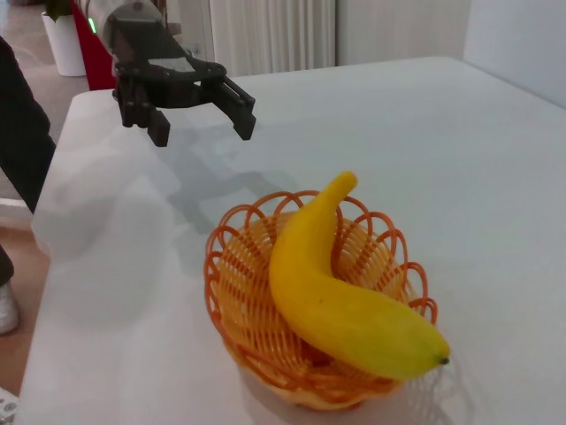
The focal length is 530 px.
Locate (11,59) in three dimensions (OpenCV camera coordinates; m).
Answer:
(-0.605, -0.337, 1.183)

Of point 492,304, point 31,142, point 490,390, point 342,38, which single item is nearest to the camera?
point 490,390

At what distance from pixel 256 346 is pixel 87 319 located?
0.393 feet

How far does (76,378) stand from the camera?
0.30m

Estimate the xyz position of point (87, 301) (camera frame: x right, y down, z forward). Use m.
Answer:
(-0.135, 0.059, 0.362)

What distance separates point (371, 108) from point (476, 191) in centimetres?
23.5

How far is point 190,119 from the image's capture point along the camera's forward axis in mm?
664

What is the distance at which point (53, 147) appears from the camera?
1.33 metres

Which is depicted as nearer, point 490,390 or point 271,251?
point 490,390

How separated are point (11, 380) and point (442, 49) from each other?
1234 mm

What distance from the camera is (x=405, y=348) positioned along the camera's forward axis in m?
0.23

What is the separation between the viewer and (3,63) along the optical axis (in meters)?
1.17

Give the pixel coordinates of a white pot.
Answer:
(62, 40)

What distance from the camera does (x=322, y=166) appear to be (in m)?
0.53

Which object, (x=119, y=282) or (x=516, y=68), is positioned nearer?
(x=119, y=282)

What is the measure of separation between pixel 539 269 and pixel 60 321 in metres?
0.32

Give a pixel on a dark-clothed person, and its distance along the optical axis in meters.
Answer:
(20, 123), 1.232 meters

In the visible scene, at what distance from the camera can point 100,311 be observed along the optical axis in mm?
353

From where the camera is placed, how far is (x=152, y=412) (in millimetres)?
280
